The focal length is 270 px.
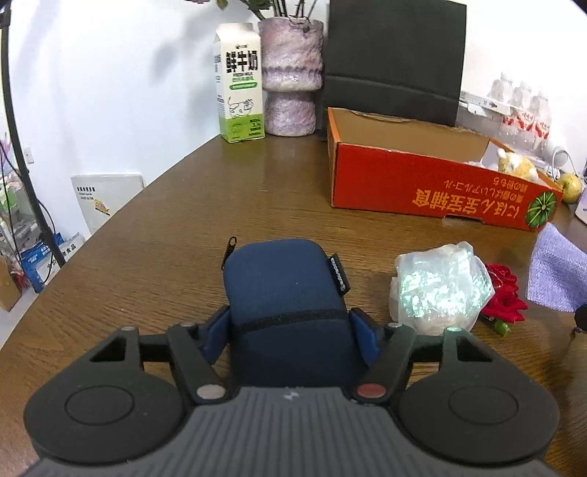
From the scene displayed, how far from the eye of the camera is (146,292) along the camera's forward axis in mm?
190

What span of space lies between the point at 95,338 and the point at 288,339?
14.3 cm

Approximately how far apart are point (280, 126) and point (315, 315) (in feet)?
1.50

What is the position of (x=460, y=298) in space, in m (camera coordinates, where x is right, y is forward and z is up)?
(0.087, 0.119, -0.027)

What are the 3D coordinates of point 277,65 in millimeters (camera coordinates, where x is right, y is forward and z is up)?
(-25, 413, 319)

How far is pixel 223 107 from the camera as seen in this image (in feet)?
1.45

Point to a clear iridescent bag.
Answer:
[440,290]

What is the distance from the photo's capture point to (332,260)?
15.8 centimetres

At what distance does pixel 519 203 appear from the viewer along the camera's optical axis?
0.810ft

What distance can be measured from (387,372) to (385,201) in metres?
0.23

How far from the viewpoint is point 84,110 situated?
2.141ft

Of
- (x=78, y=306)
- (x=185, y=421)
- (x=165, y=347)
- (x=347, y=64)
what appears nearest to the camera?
(x=185, y=421)

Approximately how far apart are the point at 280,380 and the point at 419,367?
0.09 meters

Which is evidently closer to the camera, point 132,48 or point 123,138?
point 132,48

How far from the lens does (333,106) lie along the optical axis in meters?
0.45

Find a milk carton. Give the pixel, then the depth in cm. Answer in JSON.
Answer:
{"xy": [239, 84], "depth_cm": 42.0}

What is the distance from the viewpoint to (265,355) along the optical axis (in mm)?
125

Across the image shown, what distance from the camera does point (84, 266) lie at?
0.688 feet

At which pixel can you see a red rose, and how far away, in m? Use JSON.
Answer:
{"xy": [503, 297], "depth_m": 0.147}

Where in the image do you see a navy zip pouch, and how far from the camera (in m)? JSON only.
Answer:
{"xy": [286, 290], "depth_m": 0.143}

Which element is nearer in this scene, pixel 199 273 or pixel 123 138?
pixel 199 273
